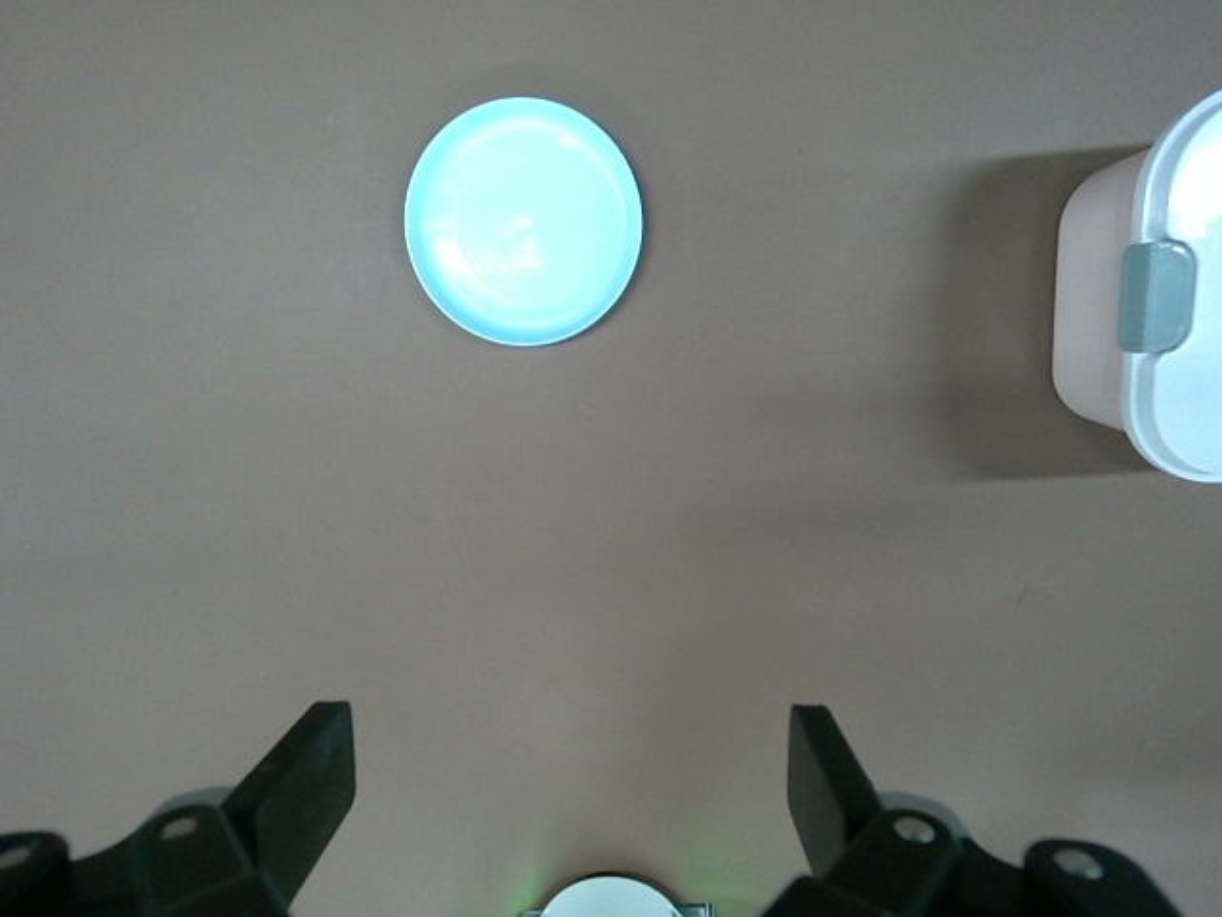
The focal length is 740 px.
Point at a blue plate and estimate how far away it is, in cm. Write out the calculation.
Pixel: (524, 220)
Edge pixels: (524, 98), (524, 344)
Size in pixels = 344 − 98 = 246 px
Physical size ≈ 18.5 cm
Distance = focal length × physical size ÷ size in pixels = 740 × 18.5 ÷ 246 = 55.7 cm
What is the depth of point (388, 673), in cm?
67.4
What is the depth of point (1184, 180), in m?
0.427
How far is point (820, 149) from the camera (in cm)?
57.3
